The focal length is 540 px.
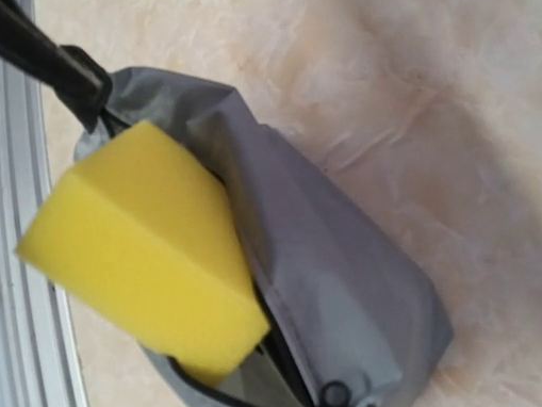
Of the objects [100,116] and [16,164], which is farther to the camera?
[16,164]

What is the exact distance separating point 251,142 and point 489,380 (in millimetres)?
139

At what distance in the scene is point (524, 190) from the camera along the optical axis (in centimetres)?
22.0

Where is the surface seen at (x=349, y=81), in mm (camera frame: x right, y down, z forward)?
(41, -63, 276)

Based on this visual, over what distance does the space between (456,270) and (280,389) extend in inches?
4.56

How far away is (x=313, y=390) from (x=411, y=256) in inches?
4.62

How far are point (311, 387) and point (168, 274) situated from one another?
0.048 m

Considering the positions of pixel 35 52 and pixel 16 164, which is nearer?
pixel 35 52

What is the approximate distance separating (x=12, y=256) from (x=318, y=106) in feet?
0.875

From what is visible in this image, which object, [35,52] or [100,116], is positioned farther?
[100,116]

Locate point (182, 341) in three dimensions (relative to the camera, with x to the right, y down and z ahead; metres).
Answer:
(-0.024, 0.038, 0.147)

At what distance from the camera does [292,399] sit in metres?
0.145

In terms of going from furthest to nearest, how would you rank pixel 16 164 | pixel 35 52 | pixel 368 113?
pixel 16 164 → pixel 368 113 → pixel 35 52

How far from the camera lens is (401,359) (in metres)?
0.144

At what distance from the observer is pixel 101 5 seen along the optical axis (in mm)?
403

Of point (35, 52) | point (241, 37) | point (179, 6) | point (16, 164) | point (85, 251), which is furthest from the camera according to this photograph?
point (16, 164)

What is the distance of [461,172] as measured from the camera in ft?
0.775

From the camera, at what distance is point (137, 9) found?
0.378 m

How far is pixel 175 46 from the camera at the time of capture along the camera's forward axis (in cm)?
34.8

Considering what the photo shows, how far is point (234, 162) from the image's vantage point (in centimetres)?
18.6

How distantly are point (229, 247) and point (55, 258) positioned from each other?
4.9cm

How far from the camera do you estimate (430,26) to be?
25.8 centimetres

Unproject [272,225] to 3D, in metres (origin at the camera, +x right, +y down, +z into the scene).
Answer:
(0.000, 0.007, 0.162)
